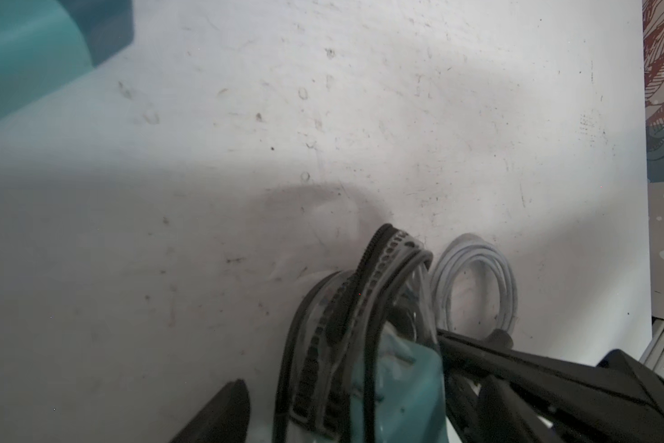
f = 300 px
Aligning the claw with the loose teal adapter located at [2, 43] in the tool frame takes 6 cm left and 9 cm up.
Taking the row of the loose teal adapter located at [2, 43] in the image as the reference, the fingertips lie below it.
